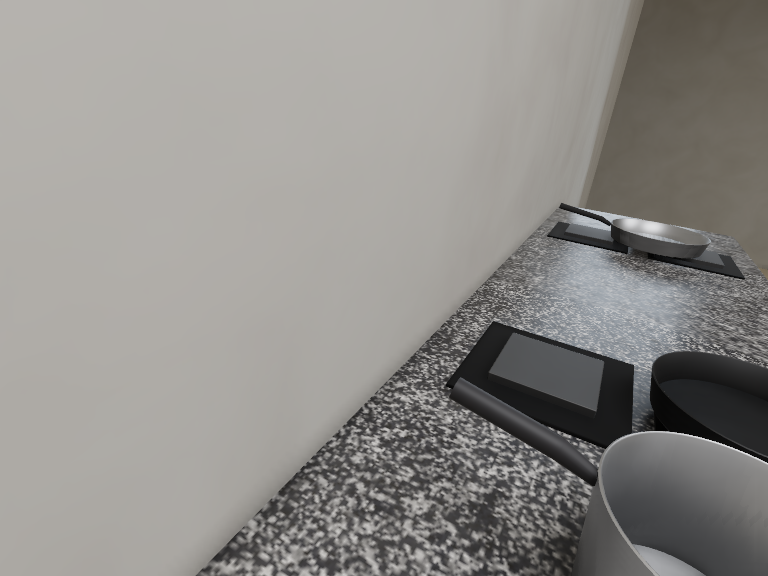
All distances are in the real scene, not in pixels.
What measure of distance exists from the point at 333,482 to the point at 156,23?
0.45 metres

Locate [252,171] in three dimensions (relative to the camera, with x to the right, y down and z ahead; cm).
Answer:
(-9.4, -8.4, 31.5)

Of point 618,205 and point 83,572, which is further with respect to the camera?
point 618,205

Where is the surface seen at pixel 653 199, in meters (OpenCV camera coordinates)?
(3.095, -1.016, 5.037)

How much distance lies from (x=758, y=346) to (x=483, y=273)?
1.902 feet

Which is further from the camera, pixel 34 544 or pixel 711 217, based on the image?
pixel 711 217

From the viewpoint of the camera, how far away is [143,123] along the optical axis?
0.775 ft

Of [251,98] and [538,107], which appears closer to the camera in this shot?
[251,98]

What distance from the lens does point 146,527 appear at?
31.9cm

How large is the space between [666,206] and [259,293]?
5.78m

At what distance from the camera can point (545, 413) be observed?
0.63 metres

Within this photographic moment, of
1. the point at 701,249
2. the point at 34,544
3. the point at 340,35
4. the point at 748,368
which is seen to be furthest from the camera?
the point at 701,249

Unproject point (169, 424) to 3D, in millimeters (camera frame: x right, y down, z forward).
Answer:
(-152, 97, 312)

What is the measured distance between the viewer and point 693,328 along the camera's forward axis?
96.2cm

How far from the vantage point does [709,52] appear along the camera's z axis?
4416 millimetres

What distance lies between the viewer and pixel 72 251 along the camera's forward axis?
223mm

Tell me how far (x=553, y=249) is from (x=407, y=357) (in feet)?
2.90

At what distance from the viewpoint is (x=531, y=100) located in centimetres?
100.2

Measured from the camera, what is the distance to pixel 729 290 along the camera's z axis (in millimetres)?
1215

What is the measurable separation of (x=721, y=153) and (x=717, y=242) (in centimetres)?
386.9

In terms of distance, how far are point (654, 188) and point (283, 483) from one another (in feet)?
18.69

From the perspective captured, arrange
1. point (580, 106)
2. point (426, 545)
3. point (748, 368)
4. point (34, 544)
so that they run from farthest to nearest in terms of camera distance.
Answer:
point (580, 106), point (748, 368), point (426, 545), point (34, 544)

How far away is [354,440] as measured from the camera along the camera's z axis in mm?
555
